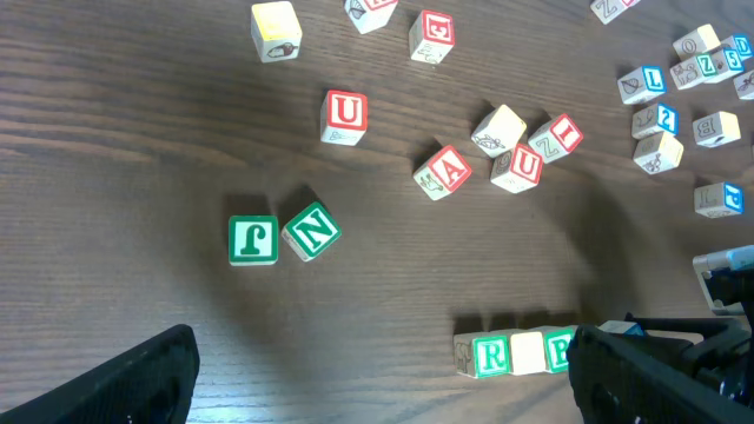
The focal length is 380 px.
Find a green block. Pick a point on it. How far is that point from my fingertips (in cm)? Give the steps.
Where the fingertips would meet: at (375, 348), depth ≈ 9.5 cm
Green block: at (252, 230), depth ≈ 24.9 cm
Ahead = object depth - fingertip depth = 24.9 - 9.5 = 15.4 cm
Right of the fingertips ≈ -8.2 cm
Down from the fingertips ≈ -2.2 cm
Distance = √(ahead² + right² + down²) = √(15.4² + (-8.2)² + (-2.2)²) = 17.6 cm
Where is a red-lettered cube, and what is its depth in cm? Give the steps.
Pixel: (344, 113)
Edges: (344, 92), (344, 144)
Span in the image = 144 - 92 = 52 px
Real span ≈ 3.9 cm
Depth = focal length · real span / span in the image = 380 · 3.9 / 52 = 28.5 cm
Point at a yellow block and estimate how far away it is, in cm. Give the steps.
Pixel: (280, 31)
Edges: (257, 23), (296, 19)
Span in the image = √((296 - 257)² + (23 - 19)²) = 39 px
Real span ≈ 2.9 cm
Depth = focal length · real span / span in the image = 380 · 2.9 / 39 = 28.3 cm
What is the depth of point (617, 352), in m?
0.076
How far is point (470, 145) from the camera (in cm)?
35.5
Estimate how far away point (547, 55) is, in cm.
41.1
